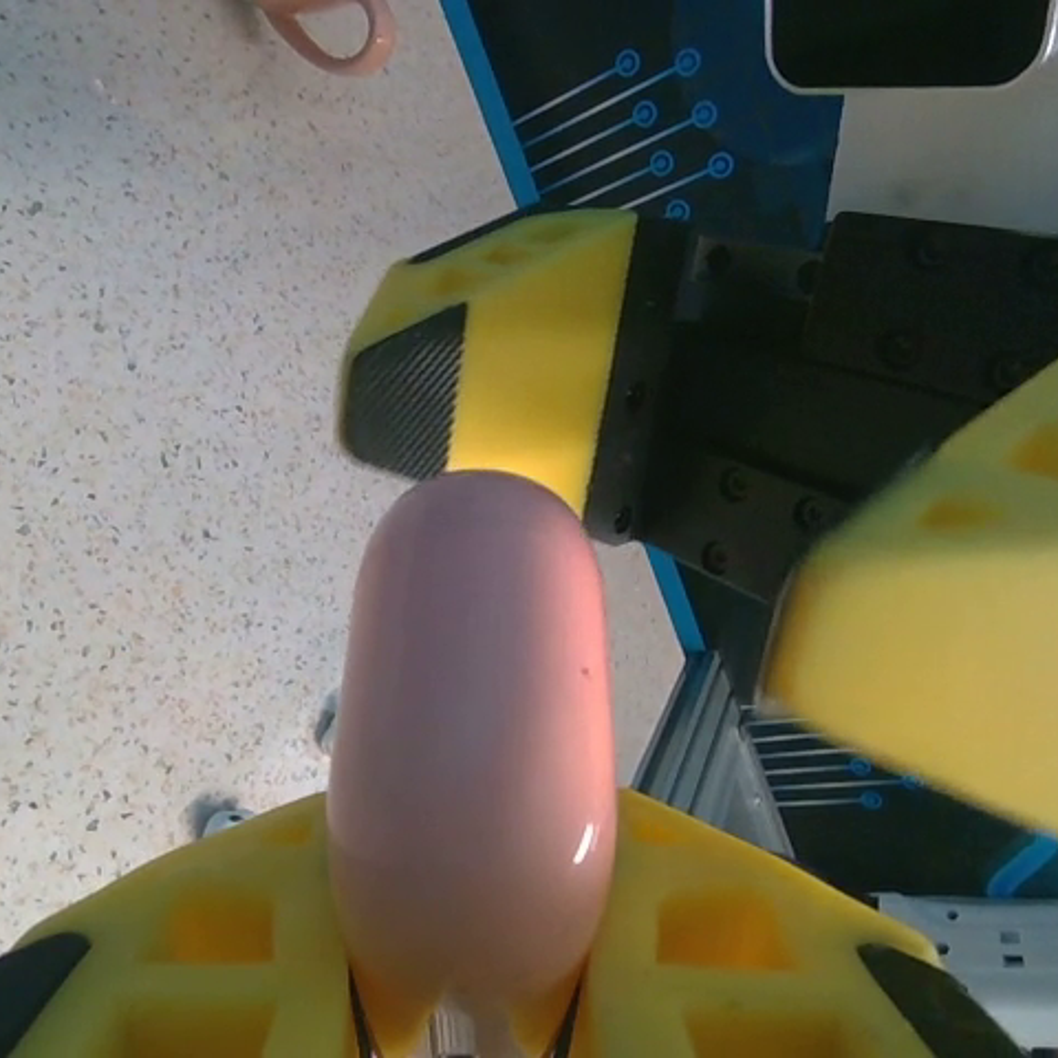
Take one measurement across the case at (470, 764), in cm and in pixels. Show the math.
Actual size ≈ 2.1 cm
Edges: (329, 764), (613, 764)
Size in pixels = 613 − 329 = 284 px
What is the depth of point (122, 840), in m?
0.27
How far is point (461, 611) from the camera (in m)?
0.06
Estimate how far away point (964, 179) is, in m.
0.13
